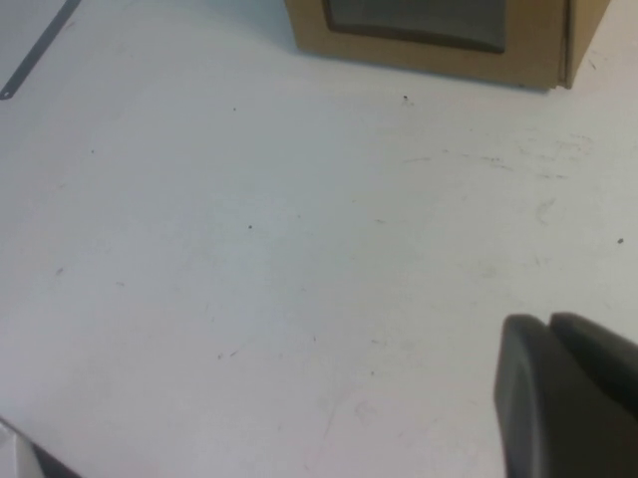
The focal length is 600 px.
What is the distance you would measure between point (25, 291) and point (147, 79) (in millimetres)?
295

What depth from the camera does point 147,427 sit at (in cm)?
46.7

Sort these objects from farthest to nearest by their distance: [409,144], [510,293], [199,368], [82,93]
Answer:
[82,93] > [409,144] > [199,368] > [510,293]

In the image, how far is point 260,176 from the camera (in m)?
0.582

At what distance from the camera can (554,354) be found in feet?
0.289

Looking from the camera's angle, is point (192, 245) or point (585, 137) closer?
point (585, 137)

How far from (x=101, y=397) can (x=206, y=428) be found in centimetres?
10.4

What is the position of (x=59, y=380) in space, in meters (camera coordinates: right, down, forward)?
(-0.214, 0.115, 0.518)

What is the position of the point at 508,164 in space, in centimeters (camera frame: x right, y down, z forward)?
(16.4, -6.7, 50.1)

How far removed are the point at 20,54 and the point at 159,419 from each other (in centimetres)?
65.0

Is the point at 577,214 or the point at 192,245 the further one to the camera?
the point at 192,245

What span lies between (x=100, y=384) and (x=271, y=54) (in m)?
0.401

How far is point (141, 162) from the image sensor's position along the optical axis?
647 millimetres

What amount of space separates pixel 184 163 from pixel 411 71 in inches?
9.75

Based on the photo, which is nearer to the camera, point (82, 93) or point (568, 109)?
point (568, 109)

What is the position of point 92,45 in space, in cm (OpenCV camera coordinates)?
(-29.4, -27.0, 81.6)

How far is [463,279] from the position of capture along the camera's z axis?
17.93 inches

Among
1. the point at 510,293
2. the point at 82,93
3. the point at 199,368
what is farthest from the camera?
the point at 82,93

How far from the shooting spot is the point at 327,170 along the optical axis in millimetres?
560

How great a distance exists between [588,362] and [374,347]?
36.5 cm

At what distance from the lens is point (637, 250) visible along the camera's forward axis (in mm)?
427

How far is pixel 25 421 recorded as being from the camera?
0.504 m

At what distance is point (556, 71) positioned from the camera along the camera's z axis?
0.504 m
